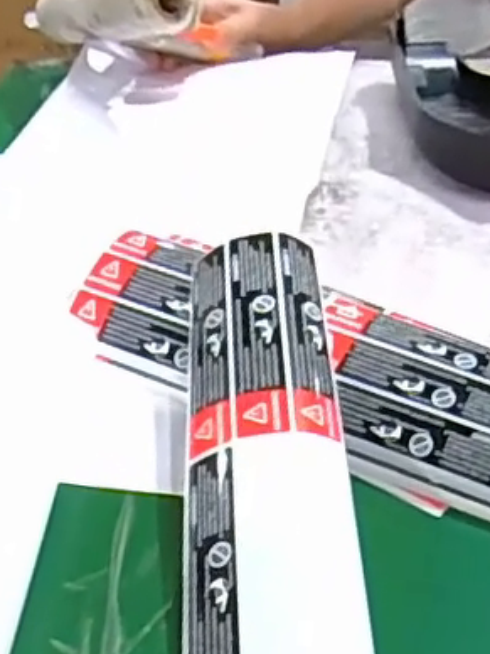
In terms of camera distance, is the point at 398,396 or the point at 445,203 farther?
the point at 445,203

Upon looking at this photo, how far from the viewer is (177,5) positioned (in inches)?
23.91

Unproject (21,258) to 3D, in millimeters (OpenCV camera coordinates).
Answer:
(-119, -36, 519)

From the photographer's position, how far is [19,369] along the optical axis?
0.46 metres

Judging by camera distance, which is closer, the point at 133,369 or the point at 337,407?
the point at 337,407

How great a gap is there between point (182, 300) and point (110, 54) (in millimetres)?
368

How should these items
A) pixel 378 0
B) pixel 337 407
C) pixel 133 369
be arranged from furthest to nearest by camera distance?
1. pixel 378 0
2. pixel 133 369
3. pixel 337 407

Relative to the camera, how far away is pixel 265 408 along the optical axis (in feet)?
1.26

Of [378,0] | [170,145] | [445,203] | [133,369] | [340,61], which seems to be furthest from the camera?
[378,0]

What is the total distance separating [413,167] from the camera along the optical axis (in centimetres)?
59.5

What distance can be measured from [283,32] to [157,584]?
0.55 metres

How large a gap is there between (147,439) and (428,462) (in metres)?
0.13

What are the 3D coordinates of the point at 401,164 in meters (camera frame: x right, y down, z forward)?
(0.099, -0.102, 0.599)

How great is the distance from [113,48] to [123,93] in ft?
0.18

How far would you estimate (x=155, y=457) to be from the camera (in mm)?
422

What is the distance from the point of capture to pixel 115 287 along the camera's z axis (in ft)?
1.58

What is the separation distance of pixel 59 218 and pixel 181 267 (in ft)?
0.32

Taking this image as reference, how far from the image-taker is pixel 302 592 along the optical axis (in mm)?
335

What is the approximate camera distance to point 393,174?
0.59 metres

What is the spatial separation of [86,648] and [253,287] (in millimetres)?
173

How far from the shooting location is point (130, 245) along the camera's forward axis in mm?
496

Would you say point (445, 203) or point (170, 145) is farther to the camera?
point (170, 145)

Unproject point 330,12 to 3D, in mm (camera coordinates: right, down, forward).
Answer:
(75, -270, 840)
